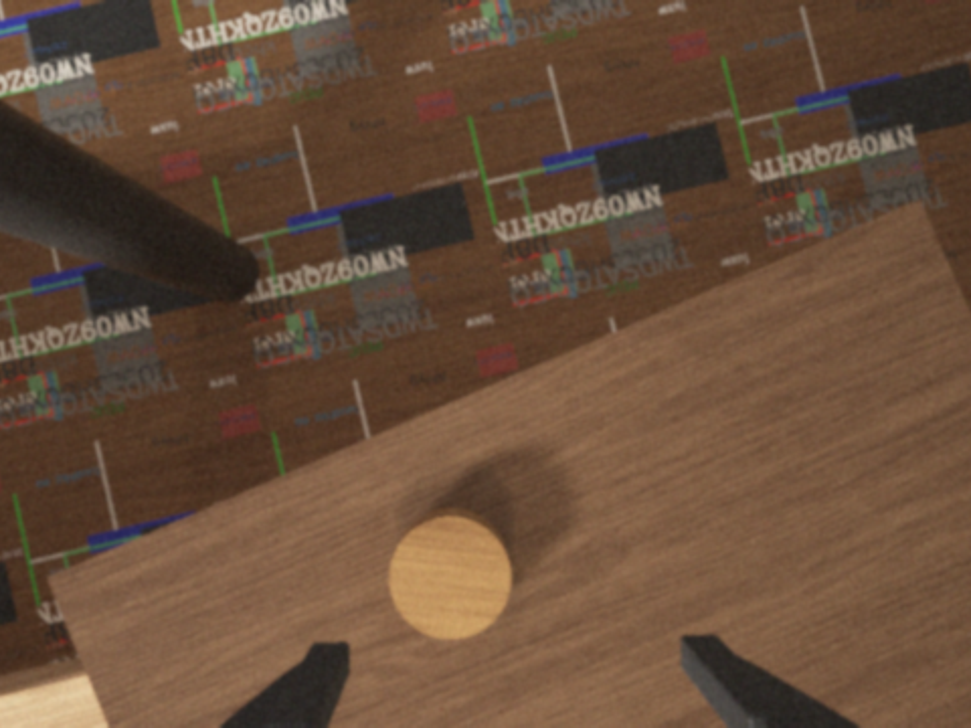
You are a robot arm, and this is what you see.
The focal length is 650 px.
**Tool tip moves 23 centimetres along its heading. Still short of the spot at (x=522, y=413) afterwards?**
no

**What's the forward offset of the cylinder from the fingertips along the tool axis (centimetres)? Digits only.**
14.9

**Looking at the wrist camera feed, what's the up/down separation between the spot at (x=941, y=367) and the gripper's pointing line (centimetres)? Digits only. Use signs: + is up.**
6.7

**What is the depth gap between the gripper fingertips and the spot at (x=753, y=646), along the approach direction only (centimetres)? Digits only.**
16.9

